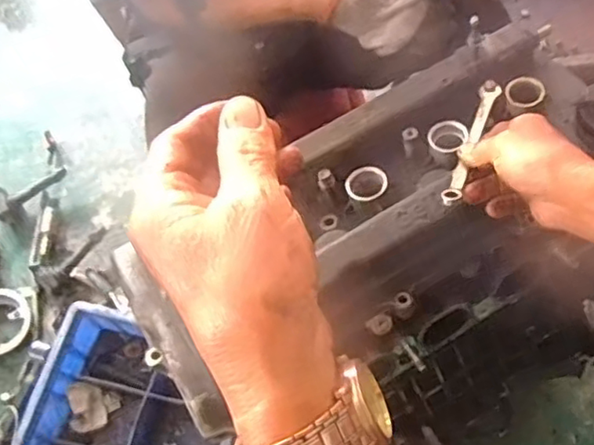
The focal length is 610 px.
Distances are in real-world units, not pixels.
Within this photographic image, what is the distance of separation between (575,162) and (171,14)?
2.013 feet

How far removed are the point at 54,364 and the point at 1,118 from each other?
50.7 centimetres

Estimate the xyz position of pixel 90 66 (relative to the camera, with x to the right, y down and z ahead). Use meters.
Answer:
(-0.398, -0.307, 1.437)

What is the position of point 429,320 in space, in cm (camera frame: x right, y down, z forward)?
(12.5, 9.2, 54.9)

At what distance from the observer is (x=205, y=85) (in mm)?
894

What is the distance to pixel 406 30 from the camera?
2.414 ft

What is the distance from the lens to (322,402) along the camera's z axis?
227mm

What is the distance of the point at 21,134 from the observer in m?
1.310

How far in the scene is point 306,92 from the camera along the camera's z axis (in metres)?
0.908

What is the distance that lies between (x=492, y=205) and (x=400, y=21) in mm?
340

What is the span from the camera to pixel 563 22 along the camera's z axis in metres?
1.258

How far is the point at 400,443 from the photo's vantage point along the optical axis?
2.374 feet

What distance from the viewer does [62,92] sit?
1.373 m

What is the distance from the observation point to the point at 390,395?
0.725 metres

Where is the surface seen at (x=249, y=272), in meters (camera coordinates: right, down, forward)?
(-0.014, 0.019, 0.222)
